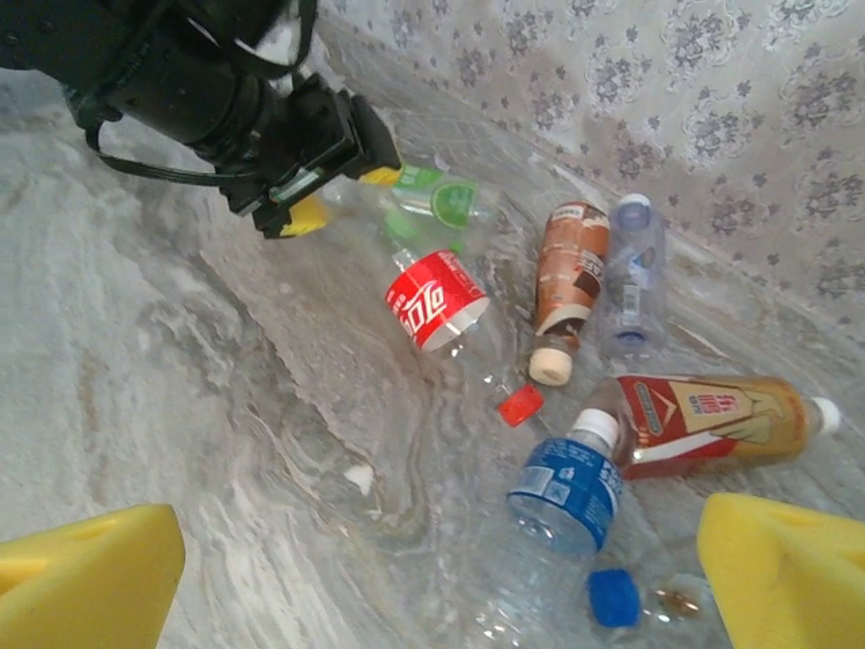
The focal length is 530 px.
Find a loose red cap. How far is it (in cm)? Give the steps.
Position in the image: (519, 402)
Edges: (503, 419), (538, 392)
Size in the image = √((538 - 503)² + (419 - 392)²) = 44 px
True size ≈ 3.0 cm
Depth = focal length × true size / size in the image = 530 × 3.0 / 44 = 36.1 cm
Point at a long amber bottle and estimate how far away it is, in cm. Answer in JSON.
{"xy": [710, 419], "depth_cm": 35.2}
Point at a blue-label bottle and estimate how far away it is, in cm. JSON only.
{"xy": [568, 494], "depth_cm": 31.1}
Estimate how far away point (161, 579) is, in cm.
8.8
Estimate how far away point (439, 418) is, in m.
0.399
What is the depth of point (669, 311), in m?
0.494
